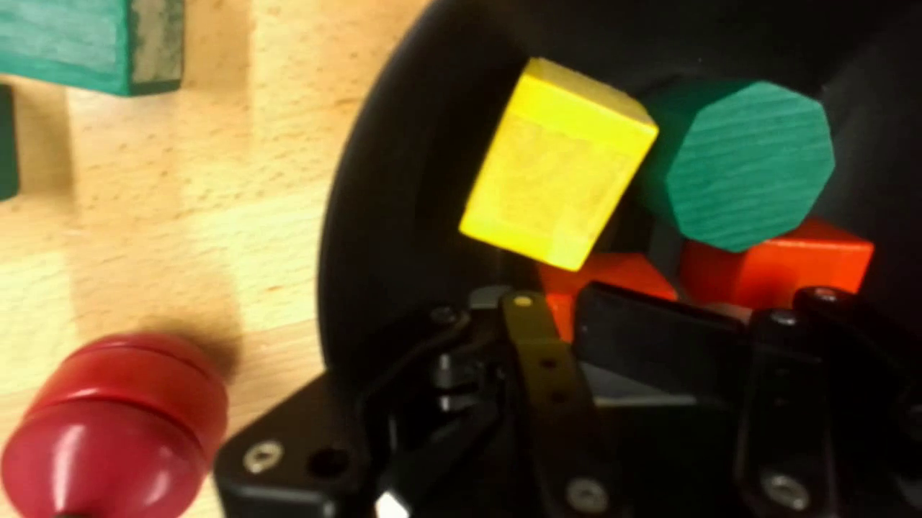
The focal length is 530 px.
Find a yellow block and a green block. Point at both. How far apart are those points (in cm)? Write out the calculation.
Yellow block: at (558, 173), depth ≈ 12.5 cm
Green block: at (756, 161), depth ≈ 12.9 cm
Difference in the image plane ≈ 4.9 cm
Depth difference = 12.9 - 12.5 = 0.4 cm
Straight-line distance = sqrt(difference in the image plane^2 + depth difference^2) = sqrt(4.9^2 + 0.4^2) = 4.9 cm
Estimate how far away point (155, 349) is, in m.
0.155
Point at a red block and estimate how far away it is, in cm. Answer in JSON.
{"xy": [613, 274], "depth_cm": 15.2}
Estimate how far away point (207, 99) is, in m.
0.147
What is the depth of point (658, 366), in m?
0.128
